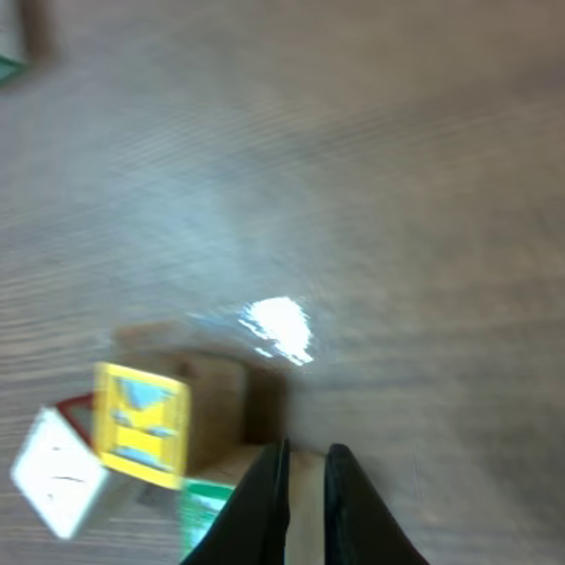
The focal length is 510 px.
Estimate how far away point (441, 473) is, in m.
0.134
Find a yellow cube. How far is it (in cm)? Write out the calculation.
Pixel: (142, 421)
Edges: (136, 476), (145, 373)
Span in pixels = √((145 - 136)² + (476 - 373)²) = 103 px
Physical span ≈ 2.8 cm
Depth = focal length · physical span / span in pixels = 510 · 2.8 / 103 = 13.9 cm
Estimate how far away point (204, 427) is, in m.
0.137
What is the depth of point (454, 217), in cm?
13.1
